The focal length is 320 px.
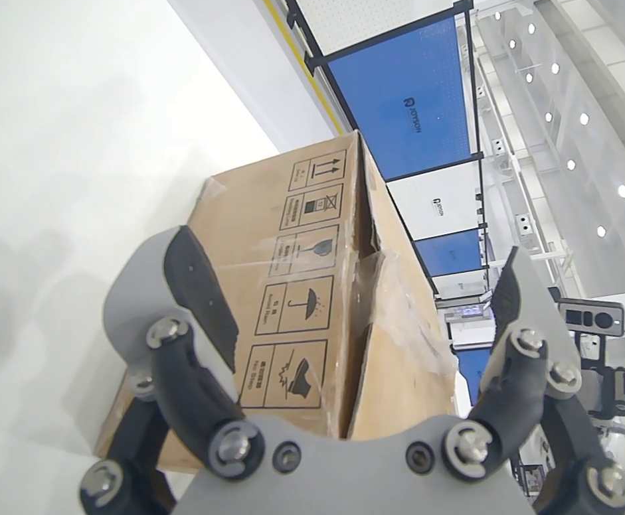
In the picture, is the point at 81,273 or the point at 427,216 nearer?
the point at 81,273

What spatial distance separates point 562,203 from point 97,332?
25.034ft

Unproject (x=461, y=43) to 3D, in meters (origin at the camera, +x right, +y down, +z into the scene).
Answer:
(1.044, -1.525, 2.008)

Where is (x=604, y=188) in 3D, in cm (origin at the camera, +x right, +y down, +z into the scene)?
(517.3, -119.9, 483.9)

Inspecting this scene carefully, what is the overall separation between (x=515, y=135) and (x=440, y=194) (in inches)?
178.80

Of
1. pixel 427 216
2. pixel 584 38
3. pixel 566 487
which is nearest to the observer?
pixel 566 487

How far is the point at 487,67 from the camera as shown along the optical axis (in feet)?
20.709

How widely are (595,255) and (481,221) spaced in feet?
12.062

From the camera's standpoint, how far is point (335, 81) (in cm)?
229.2

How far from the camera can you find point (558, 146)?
5729mm

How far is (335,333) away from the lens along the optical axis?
0.551ft

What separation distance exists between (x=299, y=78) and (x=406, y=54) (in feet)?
2.557

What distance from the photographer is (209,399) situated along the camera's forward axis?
0.076 m

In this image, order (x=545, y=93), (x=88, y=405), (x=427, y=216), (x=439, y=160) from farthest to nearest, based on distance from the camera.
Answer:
(x=545, y=93) > (x=427, y=216) > (x=439, y=160) > (x=88, y=405)

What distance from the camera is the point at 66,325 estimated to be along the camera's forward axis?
0.207m

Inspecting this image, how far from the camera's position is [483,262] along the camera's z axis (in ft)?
13.914

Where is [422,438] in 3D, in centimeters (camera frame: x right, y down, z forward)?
(2.1, 3.6, 6.2)

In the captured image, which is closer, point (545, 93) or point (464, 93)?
point (464, 93)

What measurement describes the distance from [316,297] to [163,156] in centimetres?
20.3

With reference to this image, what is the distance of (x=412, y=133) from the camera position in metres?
2.636

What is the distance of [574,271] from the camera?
5.404m

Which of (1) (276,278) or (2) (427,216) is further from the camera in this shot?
(2) (427,216)

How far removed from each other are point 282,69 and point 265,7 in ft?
1.171
